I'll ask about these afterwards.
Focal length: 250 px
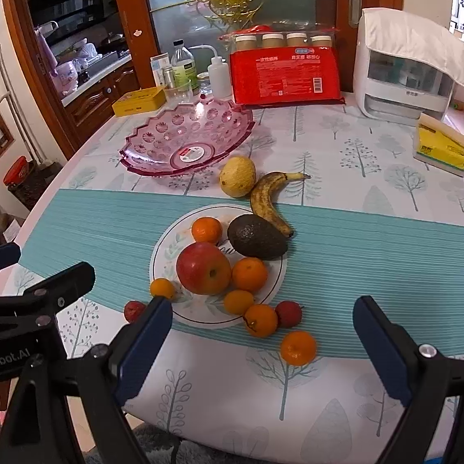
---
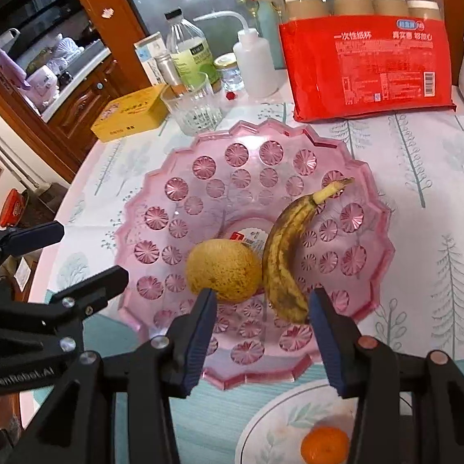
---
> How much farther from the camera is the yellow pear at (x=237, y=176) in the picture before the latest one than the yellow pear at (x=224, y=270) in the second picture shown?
0.162 meters.
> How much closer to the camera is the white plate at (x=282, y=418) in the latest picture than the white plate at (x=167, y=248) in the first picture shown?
0.177 meters.
